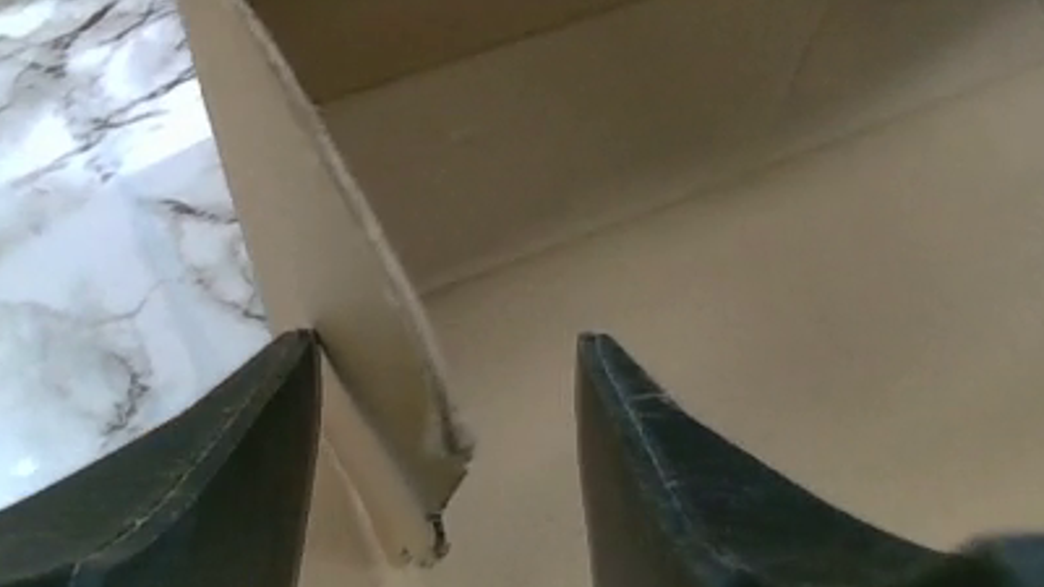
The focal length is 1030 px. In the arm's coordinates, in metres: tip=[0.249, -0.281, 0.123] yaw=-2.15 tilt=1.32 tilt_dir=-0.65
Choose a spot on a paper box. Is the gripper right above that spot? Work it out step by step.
Paper box: at (619, 3)
Going straight down, the gripper lands at: (348, 488)
Gap right in the image ≈ 0.067 m
Gap up in the image ≈ 0.137 m
Image right, in the arm's axes = (cos(yaw), sin(yaw)) = (cos(-2.15), sin(-2.15)) = (-0.547, -0.837)
Image up, in the arm's axes = (-sin(yaw), cos(yaw)) = (0.837, -0.547)
Move = gap right * image right + gap up * image up = 0.067 * (-0.547, -0.837) + 0.137 * (0.837, -0.547) = (0.078, -0.131) m
New position = tip + move = (0.249, -0.281) + (0.078, -0.131) = (0.327, -0.412) m
Length of the move = sqrt(0.078^2 + (-0.131)^2) = 0.152 m
Lined up (within 0.02 m)? 0.152 >= 0.02, so no
